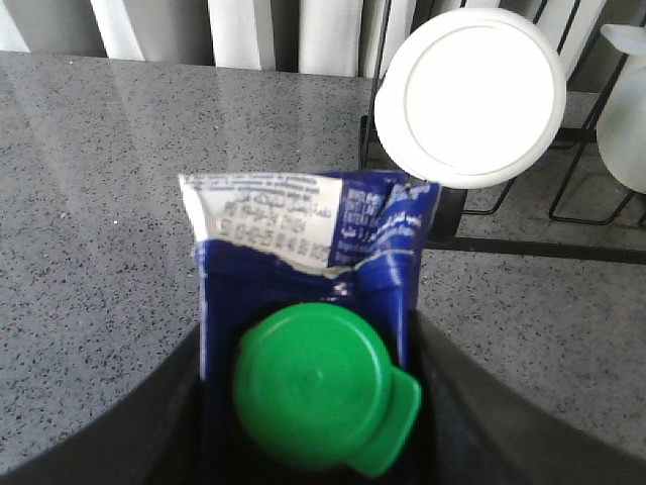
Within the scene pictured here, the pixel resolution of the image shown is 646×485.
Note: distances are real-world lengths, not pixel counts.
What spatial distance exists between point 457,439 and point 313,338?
29 mm

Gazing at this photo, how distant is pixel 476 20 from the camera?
0.229m

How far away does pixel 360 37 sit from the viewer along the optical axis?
458 millimetres

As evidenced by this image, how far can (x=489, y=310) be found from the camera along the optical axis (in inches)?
12.69

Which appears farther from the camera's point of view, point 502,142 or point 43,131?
point 43,131

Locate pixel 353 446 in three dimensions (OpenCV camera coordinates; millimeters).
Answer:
(5, 38, 85)

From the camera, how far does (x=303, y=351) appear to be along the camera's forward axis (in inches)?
3.55

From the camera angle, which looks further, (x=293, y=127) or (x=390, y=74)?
(x=293, y=127)

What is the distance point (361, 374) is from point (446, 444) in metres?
0.018

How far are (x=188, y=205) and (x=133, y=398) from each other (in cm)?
3.7

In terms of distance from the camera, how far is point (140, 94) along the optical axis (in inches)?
17.78

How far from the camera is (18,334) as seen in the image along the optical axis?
30.0 centimetres

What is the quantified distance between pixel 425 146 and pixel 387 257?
15.0 cm

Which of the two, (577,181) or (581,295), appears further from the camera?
(577,181)

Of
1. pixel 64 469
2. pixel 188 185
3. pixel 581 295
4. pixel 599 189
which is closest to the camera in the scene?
pixel 64 469

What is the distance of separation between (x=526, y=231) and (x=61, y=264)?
0.324 meters

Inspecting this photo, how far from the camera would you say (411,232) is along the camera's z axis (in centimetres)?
10.2

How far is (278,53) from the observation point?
19.31 inches

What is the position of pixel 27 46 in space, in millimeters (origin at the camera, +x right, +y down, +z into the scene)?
(-284, -166, 479)

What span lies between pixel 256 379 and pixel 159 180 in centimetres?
32.3

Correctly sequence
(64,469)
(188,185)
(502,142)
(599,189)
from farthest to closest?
(599,189) → (502,142) → (188,185) → (64,469)

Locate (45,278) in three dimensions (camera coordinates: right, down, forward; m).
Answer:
(-0.181, 0.038, 0.326)

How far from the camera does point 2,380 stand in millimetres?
283
